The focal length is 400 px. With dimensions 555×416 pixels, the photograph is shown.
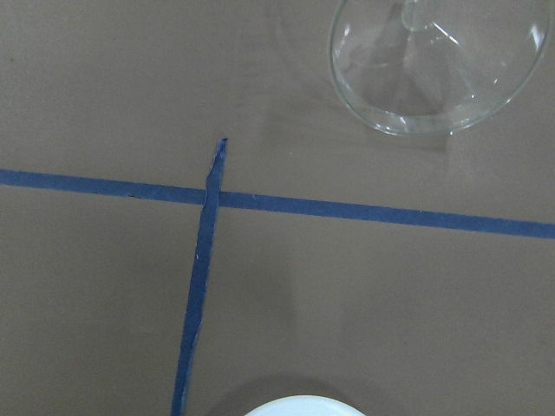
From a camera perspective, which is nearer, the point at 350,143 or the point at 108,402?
the point at 108,402

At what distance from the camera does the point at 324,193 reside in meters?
0.25

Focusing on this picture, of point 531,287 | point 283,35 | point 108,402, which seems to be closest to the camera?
point 108,402

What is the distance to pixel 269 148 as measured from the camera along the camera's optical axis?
0.826ft

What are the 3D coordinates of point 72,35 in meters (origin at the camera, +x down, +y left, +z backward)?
(-0.116, 0.135, -0.265)

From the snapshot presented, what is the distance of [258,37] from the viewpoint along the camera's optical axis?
10.61 inches

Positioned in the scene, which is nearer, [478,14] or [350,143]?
[350,143]

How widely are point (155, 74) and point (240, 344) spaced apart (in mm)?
176

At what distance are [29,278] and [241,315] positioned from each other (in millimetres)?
124

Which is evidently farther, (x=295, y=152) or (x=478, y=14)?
(x=478, y=14)

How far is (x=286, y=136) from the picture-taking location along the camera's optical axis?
25.4 centimetres

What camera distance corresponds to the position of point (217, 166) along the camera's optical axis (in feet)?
0.81

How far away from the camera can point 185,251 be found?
0.24 meters

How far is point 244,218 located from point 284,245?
2.8cm

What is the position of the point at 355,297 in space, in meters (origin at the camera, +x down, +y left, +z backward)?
(0.051, -0.045, -0.234)

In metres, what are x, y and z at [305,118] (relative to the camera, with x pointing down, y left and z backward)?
(-0.059, -0.018, -0.257)

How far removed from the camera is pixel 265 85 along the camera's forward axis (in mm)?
261

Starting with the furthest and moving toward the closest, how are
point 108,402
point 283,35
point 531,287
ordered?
point 283,35 > point 531,287 > point 108,402

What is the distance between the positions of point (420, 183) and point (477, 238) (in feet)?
0.15

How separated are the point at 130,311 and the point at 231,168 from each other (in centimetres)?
10.2

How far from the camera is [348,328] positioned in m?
0.23

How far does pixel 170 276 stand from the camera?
0.763ft

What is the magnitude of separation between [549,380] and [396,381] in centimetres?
8.8
